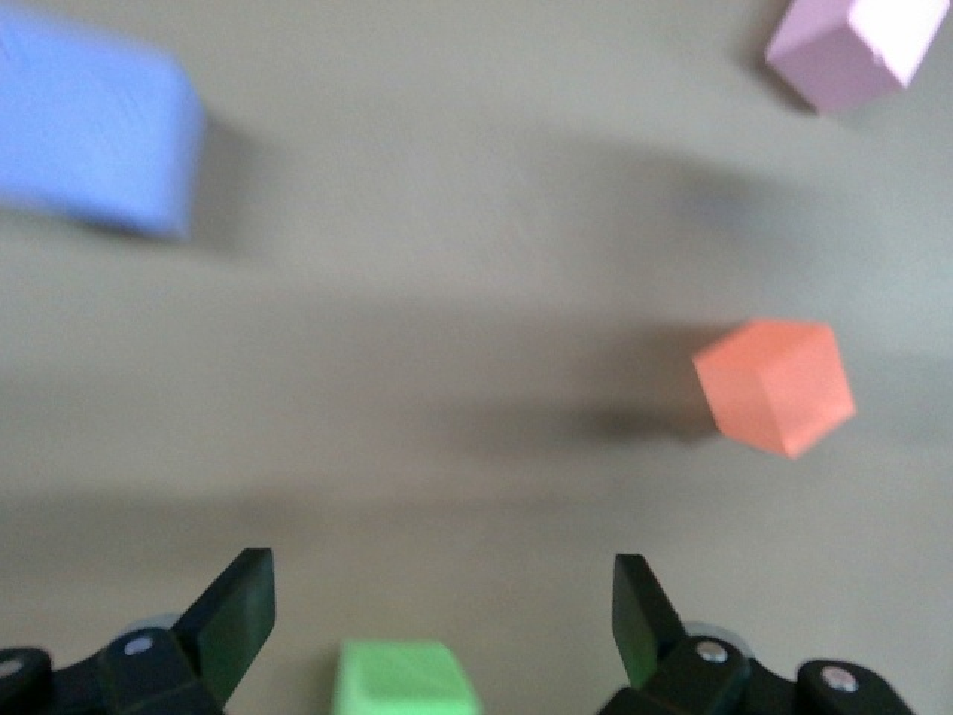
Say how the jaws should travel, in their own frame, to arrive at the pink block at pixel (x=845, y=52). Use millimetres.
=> 227 millimeters to the right, 232 millimeters up, 199 millimeters forward
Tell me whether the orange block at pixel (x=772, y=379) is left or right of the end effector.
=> right
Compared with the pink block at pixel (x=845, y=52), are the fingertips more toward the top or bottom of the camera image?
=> bottom
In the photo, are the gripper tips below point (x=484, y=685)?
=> no
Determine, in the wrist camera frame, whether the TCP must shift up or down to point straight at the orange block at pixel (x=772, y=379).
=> up
